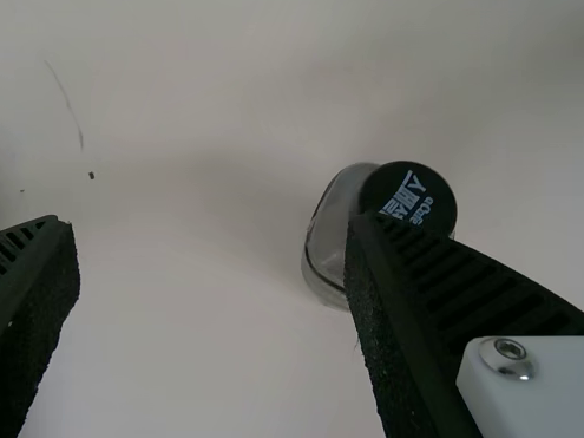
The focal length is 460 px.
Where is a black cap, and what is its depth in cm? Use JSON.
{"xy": [408, 191], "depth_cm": 17.6}
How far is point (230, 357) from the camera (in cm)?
32.1
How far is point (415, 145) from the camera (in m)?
0.359
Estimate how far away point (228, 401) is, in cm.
31.2
